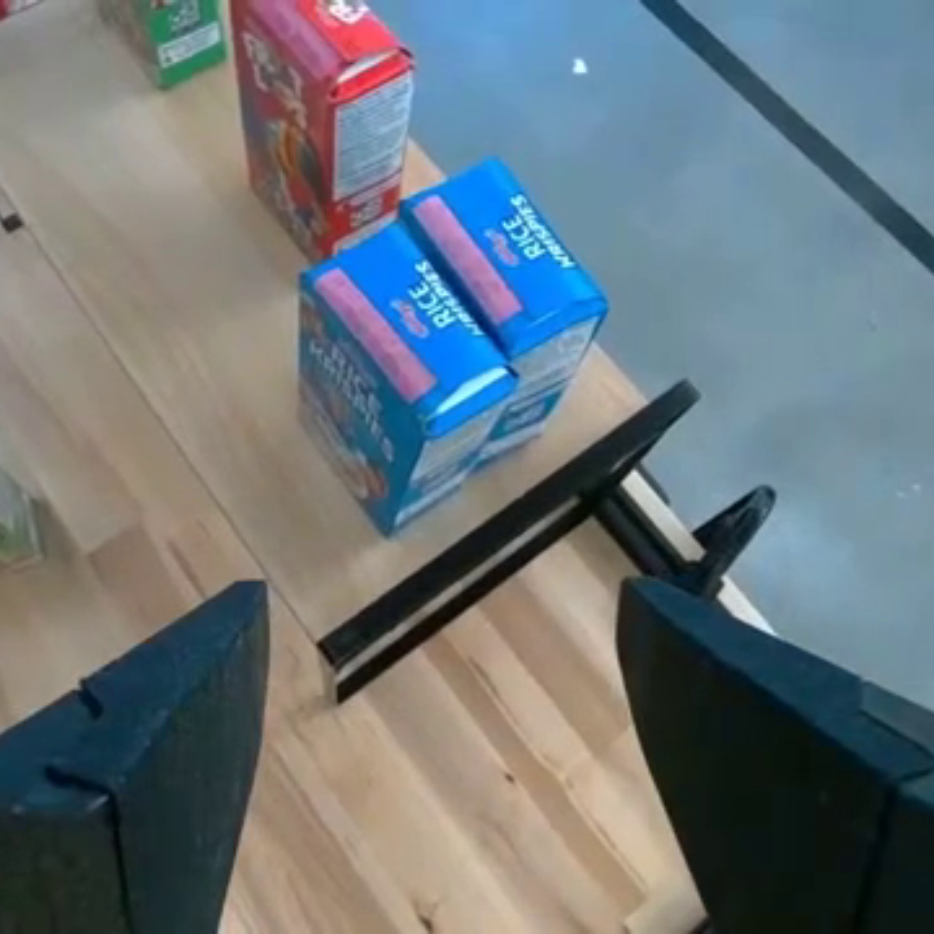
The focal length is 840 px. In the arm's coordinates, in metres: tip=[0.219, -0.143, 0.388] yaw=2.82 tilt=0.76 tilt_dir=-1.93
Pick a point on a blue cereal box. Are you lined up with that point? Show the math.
Blue cereal box: at (406, 380)
Spot straight below the gripper: (366, 779)
Error right in the picture ~ 0.003 m
Error up in the picture ~ 0.104 m
Picture right, in the arm's axes = (cos(yaw), sin(yaw)) = (cos(2.82), sin(2.82)) = (-0.949, 0.316)
Picture up, in the arm's axes = (-sin(yaw), cos(yaw)) = (-0.316, -0.949)
Move = error right * picture right + error up * picture up = 0.003 * (-0.949, 0.316) + 0.104 * (-0.316, -0.949) = (-0.036, -0.098) m
Target = tip + move = (0.219, -0.143) + (-0.036, -0.098) = (0.183, -0.241) m
Distance to move = sqrt((-0.036)**2 + (-0.098)**2) = 0.104 m
Lined up (within 0.02 m)? 0.104 >= 0.02, so no
